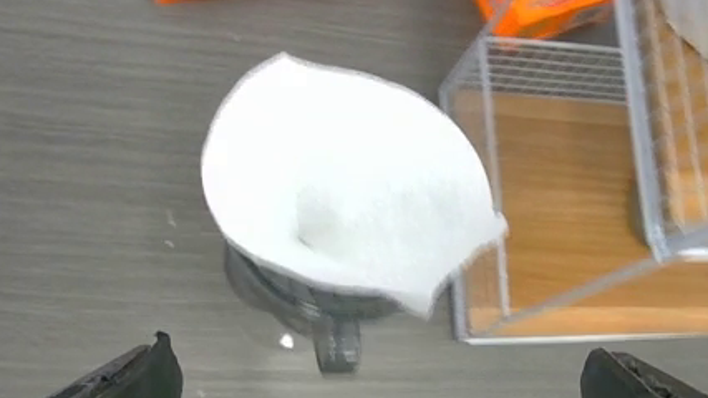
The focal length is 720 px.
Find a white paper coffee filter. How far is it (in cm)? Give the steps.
Position in the image: (347, 194)
Edges: (211, 127), (495, 241)
Size in the image = √((495 - 211)² + (241 - 127)²) = 306 px
True size ≈ 11.8 cm
Distance from the camera = focal length × true size / size in the image = 720 × 11.8 / 306 = 27.8 cm
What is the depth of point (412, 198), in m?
0.285
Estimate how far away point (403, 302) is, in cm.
27.5
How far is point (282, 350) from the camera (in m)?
0.487
